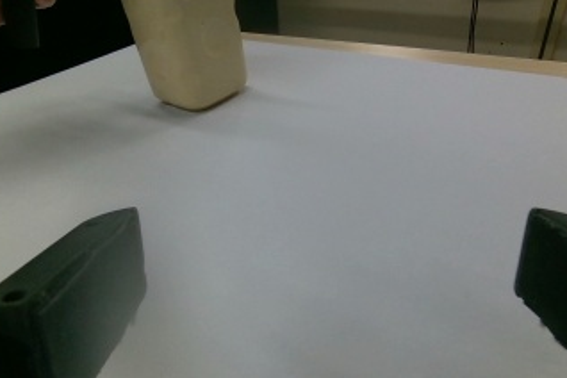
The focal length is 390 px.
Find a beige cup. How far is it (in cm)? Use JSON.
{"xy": [182, 16], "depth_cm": 32.2}
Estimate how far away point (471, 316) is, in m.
0.169
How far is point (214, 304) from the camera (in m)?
0.191
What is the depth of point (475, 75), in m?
0.371
